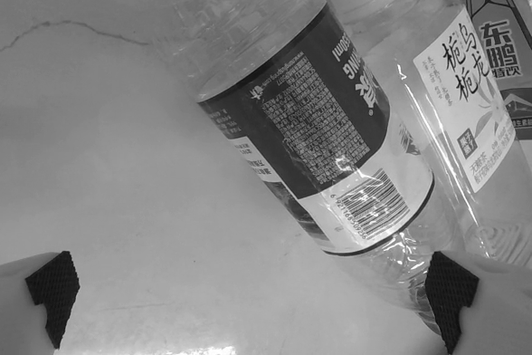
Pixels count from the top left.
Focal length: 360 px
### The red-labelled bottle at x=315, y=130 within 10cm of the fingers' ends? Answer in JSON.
{"result": true}

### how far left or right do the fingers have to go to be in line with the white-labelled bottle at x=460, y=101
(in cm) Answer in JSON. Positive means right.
{"right_cm": 10.4}

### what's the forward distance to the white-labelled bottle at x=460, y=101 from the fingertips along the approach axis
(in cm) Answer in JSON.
{"result_cm": 9.4}

